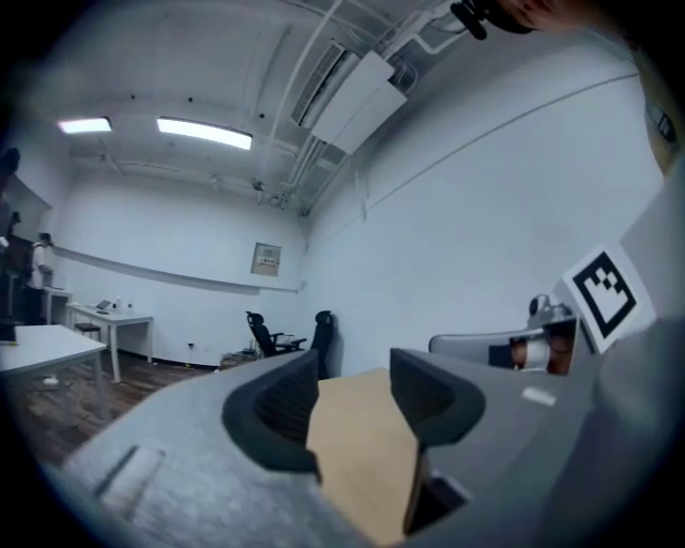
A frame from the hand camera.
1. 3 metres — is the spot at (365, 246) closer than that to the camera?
yes
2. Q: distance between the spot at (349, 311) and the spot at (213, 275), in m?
2.14 metres
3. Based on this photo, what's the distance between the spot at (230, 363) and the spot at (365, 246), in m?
2.38 metres
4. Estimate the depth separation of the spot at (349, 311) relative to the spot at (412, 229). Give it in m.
0.47 metres
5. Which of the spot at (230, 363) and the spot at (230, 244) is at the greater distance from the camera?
the spot at (230, 244)
